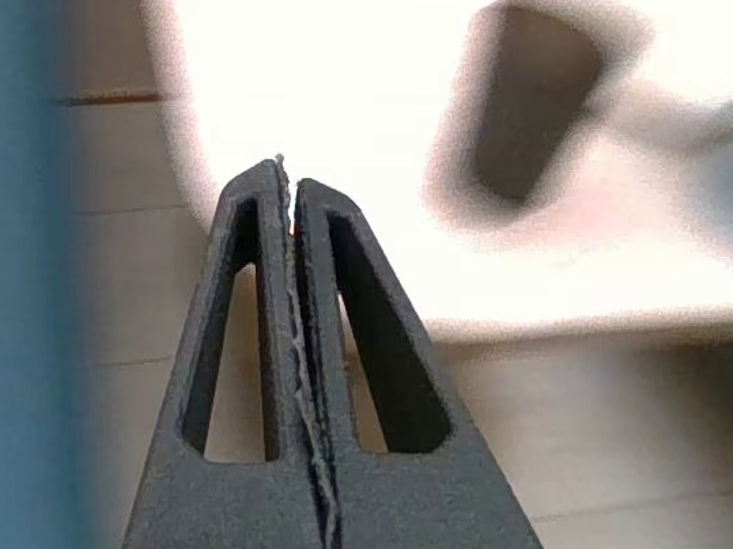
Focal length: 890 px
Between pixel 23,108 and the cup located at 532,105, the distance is 29in.
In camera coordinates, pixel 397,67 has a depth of 26in.
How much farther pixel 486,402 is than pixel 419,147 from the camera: 28in.
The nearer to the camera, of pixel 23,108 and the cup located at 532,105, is the cup located at 532,105.
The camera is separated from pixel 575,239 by 22in.
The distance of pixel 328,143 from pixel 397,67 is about 4in.
